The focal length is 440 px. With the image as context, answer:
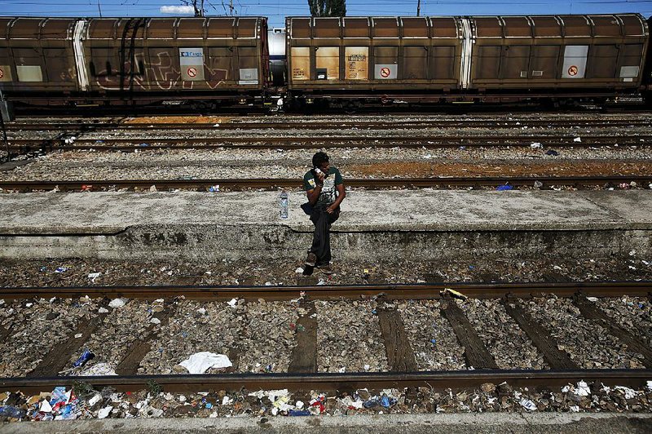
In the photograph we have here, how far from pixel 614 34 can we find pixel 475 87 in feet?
19.8

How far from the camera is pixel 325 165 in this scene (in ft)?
17.6

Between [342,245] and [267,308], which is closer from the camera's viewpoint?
[267,308]

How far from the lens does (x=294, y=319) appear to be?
16.1 ft

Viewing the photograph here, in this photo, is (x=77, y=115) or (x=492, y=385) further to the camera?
(x=77, y=115)

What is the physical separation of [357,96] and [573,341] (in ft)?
52.0

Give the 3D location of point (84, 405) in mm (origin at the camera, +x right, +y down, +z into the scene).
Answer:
(-1990, 1547, 3645)

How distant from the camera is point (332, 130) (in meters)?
15.0

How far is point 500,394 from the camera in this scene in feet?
12.2

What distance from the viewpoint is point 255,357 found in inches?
169

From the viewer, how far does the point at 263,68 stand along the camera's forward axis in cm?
1900

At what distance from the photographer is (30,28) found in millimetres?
18516

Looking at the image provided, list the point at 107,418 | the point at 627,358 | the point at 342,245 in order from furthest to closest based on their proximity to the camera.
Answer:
the point at 342,245, the point at 627,358, the point at 107,418

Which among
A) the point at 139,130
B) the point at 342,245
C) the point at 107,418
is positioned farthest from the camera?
the point at 139,130

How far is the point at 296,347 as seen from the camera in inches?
173

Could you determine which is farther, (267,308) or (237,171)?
(237,171)

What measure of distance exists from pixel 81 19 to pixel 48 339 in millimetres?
18892

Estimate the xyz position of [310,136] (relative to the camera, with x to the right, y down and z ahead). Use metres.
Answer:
(-0.47, -2.51, 13.84)

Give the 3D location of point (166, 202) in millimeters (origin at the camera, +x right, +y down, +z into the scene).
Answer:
(-2708, -242, 7520)

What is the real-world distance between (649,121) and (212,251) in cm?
1740

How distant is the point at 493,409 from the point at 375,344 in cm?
126

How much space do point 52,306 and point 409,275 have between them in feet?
14.5

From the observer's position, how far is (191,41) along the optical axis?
18359 mm
